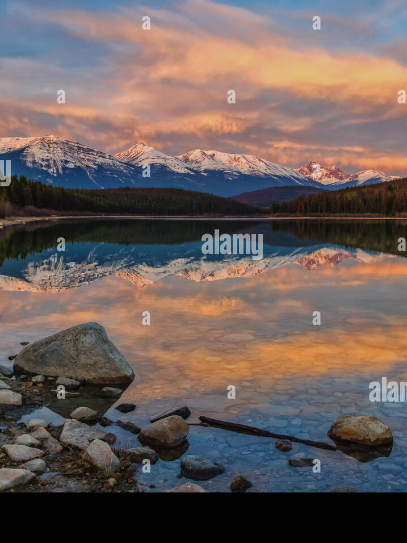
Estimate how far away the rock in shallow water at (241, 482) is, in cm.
669.9
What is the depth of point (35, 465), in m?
6.961
